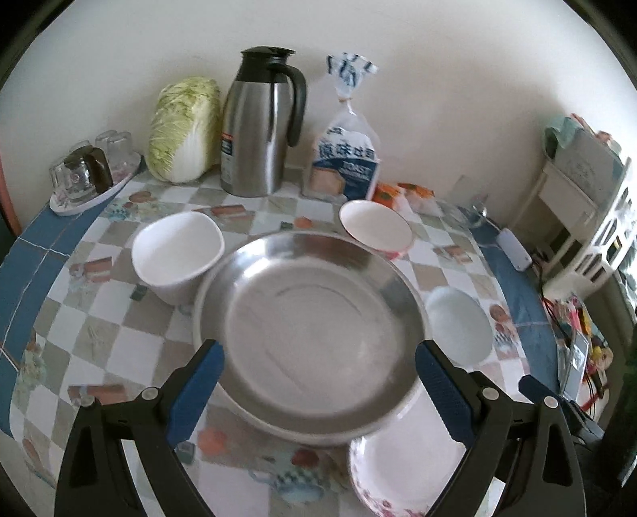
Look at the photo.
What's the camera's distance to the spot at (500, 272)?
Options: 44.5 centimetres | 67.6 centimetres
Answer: 44.5 centimetres
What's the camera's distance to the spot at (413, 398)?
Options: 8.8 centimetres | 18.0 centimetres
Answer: 18.0 centimetres
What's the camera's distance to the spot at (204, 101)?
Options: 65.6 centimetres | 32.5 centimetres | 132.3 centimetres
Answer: 32.5 centimetres
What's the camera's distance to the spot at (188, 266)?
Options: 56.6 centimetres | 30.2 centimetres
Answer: 30.2 centimetres
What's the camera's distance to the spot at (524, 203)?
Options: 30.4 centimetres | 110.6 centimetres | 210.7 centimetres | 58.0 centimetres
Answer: 58.0 centimetres
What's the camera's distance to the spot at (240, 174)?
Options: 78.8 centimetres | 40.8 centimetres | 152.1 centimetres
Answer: 40.8 centimetres
